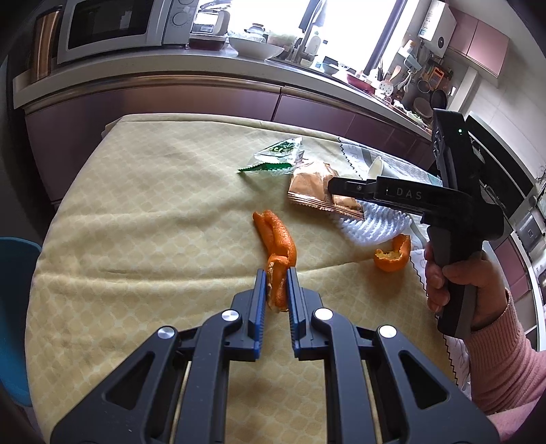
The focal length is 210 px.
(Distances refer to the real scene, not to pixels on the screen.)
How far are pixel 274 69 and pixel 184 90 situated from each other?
231 mm

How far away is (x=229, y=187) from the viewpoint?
0.197 metres

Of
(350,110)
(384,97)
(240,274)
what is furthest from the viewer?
(384,97)

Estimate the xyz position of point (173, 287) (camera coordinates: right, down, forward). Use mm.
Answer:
(-66, 43, 120)

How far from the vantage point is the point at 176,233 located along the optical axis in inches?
5.77

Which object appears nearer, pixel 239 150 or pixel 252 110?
pixel 239 150

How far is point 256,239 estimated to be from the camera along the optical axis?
16.8cm

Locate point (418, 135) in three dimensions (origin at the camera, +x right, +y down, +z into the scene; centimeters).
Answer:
(88.1, -52.4, 99.3)

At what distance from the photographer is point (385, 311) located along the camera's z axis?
15.8cm

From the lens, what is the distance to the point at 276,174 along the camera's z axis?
0.773 feet

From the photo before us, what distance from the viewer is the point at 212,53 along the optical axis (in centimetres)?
40.8

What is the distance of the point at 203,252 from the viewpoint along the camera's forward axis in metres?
0.145

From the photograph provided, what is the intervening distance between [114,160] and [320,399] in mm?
282

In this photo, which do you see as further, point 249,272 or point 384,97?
point 384,97

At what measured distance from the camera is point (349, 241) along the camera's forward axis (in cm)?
20.0

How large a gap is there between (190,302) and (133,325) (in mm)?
42

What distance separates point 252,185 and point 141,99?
39.0 centimetres

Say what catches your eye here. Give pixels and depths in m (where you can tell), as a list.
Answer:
- wrapper (317, 188): 0.207 m
- blue chair (14, 307)
- yellow tablecloth (154, 222): 0.145 m
- kitchen counter (170, 61): 0.311 m
- long orange peel (277, 239): 0.149 m
- foam netting (372, 225): 0.207 m
